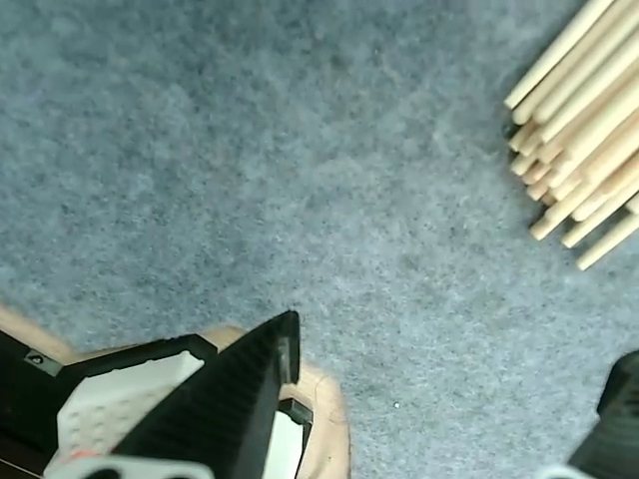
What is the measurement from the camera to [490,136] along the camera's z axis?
0.151m

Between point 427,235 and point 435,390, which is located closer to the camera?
point 427,235

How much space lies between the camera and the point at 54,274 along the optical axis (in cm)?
16.7

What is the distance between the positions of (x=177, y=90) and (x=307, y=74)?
0.041 metres

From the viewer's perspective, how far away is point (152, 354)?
0.178 m

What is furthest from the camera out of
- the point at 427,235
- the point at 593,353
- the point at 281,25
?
the point at 593,353

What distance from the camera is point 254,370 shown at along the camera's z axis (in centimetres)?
10.2

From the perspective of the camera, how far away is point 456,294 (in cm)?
17.7

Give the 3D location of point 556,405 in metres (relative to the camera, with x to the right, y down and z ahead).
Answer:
(0.103, 0.076, 0.206)

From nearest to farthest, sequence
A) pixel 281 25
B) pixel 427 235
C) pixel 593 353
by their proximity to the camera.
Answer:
pixel 281 25 < pixel 427 235 < pixel 593 353

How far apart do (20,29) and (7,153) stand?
4.0cm

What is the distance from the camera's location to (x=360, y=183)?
0.513ft

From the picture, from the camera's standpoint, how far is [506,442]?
215 millimetres

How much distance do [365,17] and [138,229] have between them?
104mm

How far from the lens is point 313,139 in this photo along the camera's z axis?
14.9 centimetres

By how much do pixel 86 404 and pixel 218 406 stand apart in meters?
0.109

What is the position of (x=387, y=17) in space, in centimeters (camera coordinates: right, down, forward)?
(1.7, -6.6, 13.5)

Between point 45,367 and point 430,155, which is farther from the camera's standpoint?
point 45,367

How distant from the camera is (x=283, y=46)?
0.137 meters

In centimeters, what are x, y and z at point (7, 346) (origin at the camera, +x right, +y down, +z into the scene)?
(-12.7, 4.2, 17.7)

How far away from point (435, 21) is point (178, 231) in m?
0.109

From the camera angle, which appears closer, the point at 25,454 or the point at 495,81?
the point at 495,81

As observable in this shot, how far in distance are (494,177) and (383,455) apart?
0.141 m
